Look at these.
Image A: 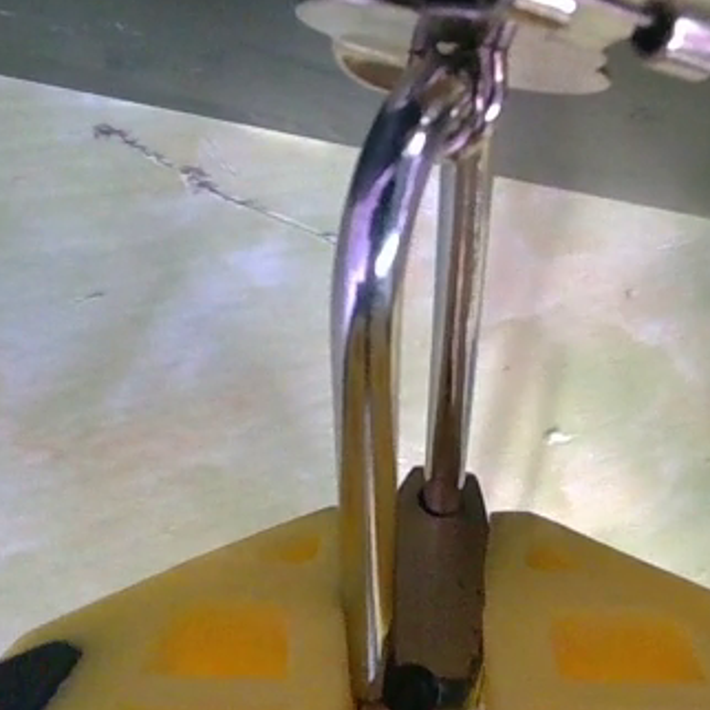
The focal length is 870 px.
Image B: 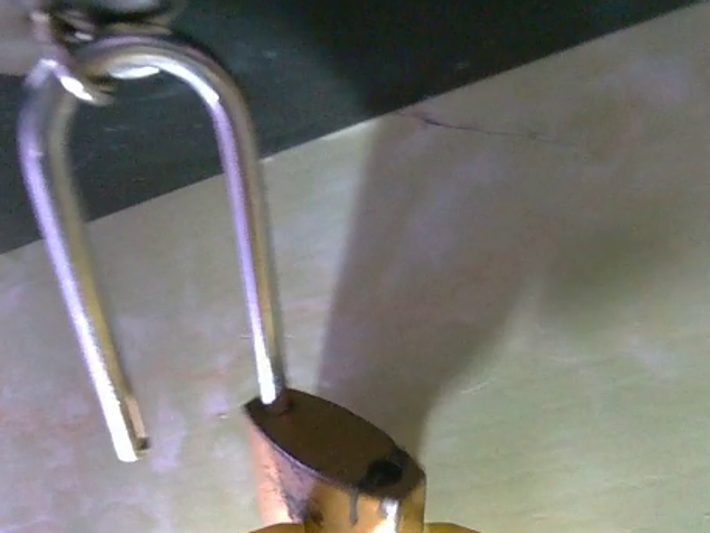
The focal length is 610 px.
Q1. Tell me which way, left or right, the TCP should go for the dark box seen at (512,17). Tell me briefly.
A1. Right!

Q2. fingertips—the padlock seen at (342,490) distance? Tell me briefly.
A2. I estimate 0.6 in.

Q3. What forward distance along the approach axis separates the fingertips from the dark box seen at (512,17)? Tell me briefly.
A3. Roughly 1.0 in.

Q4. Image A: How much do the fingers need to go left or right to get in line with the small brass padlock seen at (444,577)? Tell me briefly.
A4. About 0.1 in right.

